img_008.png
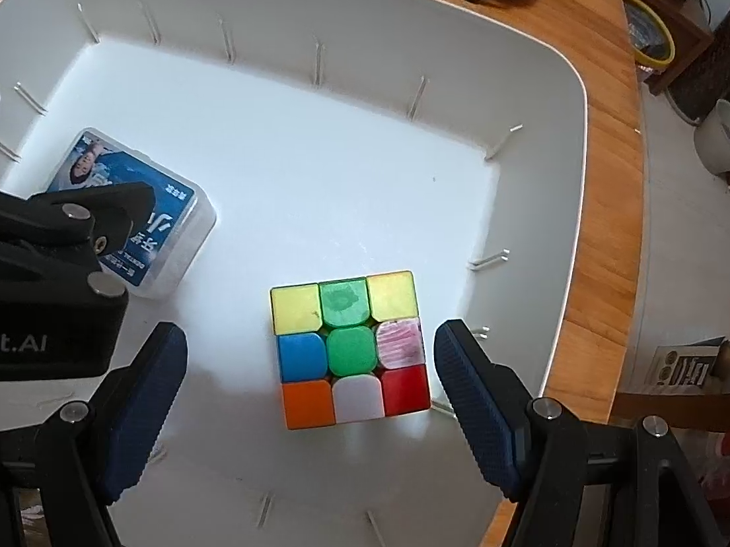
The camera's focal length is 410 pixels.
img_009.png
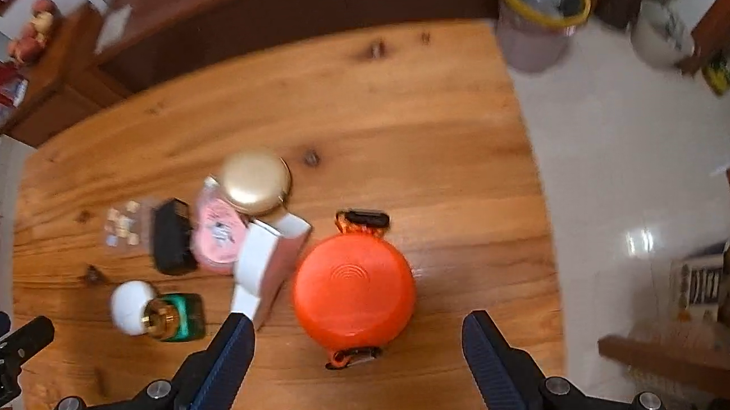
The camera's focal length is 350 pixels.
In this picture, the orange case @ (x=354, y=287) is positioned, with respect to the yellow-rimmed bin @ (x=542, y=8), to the left.
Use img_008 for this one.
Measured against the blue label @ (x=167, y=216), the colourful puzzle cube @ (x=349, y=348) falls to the right in the image.
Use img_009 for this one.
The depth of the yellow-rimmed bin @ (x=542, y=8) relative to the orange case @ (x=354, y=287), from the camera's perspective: farther.
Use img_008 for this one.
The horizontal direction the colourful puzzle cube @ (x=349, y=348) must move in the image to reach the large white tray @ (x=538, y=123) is right.
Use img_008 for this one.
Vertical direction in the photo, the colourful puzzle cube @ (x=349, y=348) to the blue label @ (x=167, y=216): up.
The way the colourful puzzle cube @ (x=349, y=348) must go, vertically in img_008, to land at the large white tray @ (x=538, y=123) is up.
